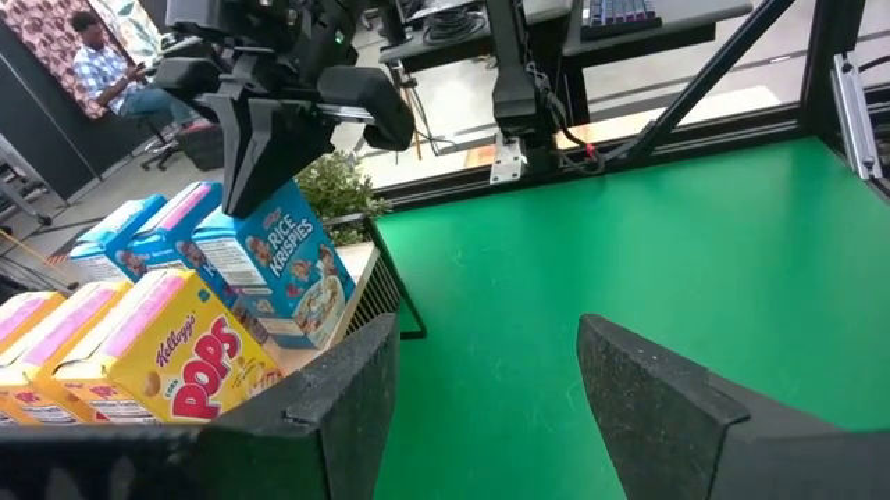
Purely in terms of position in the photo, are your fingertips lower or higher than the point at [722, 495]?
Higher
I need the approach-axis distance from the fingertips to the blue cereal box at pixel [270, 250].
19.0 cm
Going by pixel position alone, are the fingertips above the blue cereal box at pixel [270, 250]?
No
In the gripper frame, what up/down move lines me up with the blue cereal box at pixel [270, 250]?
Down 4.6 cm
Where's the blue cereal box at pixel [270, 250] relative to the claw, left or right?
Left
